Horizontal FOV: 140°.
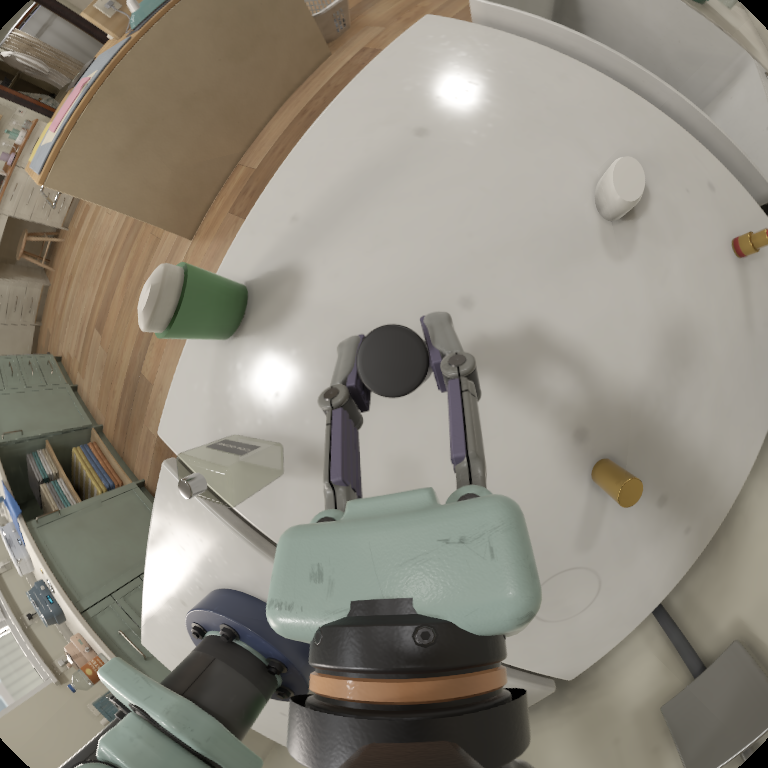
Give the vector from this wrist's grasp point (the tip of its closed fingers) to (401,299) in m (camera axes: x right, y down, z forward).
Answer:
(0.007, -0.050, 0.090)

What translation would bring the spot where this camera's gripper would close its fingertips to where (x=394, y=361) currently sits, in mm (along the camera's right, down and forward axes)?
(-2, 2, -16)

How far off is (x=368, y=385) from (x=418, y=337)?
0.025 meters

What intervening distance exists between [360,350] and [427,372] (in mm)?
26

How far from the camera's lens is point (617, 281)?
7.25 inches

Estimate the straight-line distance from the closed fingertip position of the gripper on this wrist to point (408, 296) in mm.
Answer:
103

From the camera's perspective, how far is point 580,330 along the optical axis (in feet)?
0.637

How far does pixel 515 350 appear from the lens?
0.205m

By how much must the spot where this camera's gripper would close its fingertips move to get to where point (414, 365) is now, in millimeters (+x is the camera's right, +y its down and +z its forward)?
(5, 4, -18)

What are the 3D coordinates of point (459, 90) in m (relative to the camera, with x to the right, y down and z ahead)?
(0.069, -0.267, 0.192)

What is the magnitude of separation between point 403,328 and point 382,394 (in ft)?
0.082

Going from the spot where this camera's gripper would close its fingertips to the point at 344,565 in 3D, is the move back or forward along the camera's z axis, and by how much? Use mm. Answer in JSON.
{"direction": "back", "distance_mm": 77}

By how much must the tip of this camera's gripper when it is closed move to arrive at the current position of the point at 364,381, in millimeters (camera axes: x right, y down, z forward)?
(-13, 10, -14)

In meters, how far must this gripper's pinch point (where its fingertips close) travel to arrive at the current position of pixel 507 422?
0.121

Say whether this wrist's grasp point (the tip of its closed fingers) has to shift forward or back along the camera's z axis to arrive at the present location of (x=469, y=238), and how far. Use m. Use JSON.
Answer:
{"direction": "forward", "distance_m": 0.077}

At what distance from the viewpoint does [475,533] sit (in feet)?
0.162

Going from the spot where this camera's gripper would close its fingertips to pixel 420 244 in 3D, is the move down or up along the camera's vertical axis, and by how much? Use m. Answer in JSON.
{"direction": "up", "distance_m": 0.091}

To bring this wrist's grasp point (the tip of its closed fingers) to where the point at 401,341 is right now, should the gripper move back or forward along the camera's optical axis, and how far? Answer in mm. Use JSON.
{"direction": "back", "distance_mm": 17}

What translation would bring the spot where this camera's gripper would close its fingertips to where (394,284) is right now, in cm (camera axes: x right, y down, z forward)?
(0.2, -6.1, 9.0)

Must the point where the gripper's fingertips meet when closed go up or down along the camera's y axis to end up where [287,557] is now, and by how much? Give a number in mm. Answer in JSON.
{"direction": "down", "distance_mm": 47}
